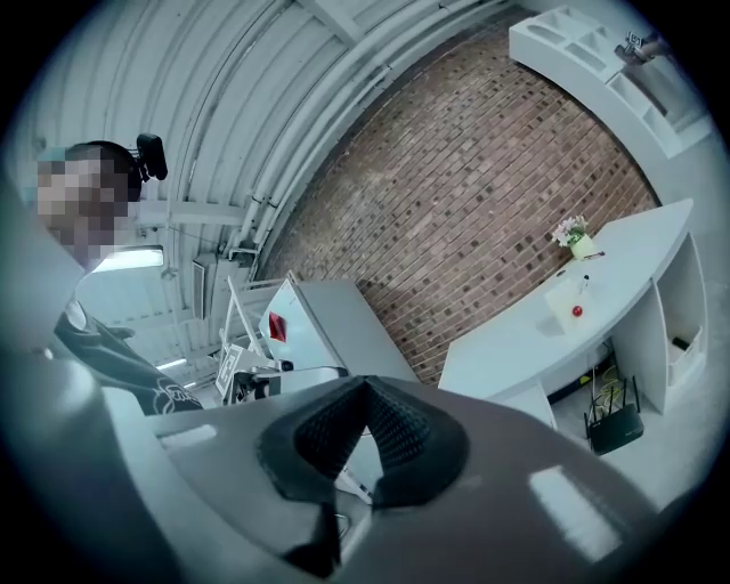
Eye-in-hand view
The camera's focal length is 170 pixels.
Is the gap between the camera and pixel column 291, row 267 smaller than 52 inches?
no

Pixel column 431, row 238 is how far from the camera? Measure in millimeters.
997 millimeters

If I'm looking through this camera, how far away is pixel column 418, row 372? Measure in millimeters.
1159 millimeters

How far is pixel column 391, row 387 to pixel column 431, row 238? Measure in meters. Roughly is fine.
1.06 meters

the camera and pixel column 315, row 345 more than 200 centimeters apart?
no

